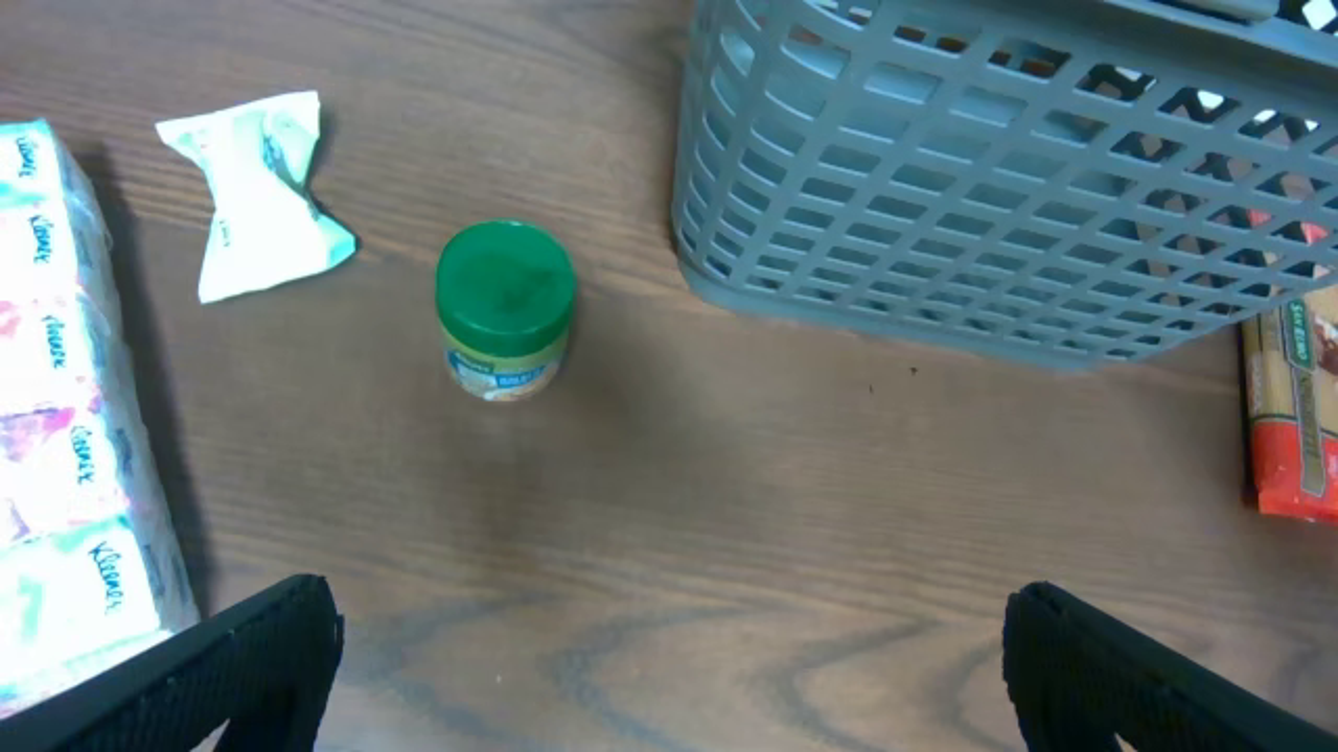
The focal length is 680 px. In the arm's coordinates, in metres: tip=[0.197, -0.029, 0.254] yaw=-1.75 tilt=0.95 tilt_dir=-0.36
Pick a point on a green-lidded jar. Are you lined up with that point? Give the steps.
Green-lidded jar: pixel (504, 268)
Spot straight below the gripper: (535, 688)
Error right in the image ≈ -0.038 m
Error up in the image ≈ 0.180 m
Image right, in the arm's axes = (cos(yaw), sin(yaw)) = (cos(-1.75), sin(-1.75)) = (-0.178, -0.984)
Image up, in the arm's axes = (-sin(yaw), cos(yaw)) = (0.984, -0.178)
Move = error right × image right + error up × image up = -0.038 × (-0.178, -0.984) + 0.180 × (0.984, -0.178) = (0.184, 0.005) m
Goal = tip + move = (0.197, -0.029) + (0.184, 0.005) = (0.381, -0.024) m
Length of the move = √(0.184² + 0.005²) = 0.184 m
Lined up (within 0.02 m)? 0.184 ≥ 0.02, so no
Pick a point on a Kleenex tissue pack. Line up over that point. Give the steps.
Kleenex tissue pack: pixel (95, 588)
Spot straight below the gripper: (535, 688)
Error right in the image ≈ -0.173 m
Error up in the image ≈ 0.030 m
Image right, in the arm's axes = (cos(yaw), sin(yaw)) = (cos(-1.75), sin(-1.75)) = (-0.178, -0.984)
Image up, in the arm's axes = (-sin(yaw), cos(yaw)) = (0.984, -0.178)
Move = error right × image right + error up × image up = -0.173 × (-0.178, -0.984) + 0.030 × (0.984, -0.178) = (0.060, 0.165) m
Goal = tip + move = (0.197, -0.029) + (0.060, 0.165) = (0.257, 0.136) m
Length of the move = √(0.060² + 0.165²) = 0.176 m
Already lined up (within 0.02 m)? 0.176 ≥ 0.02, so no
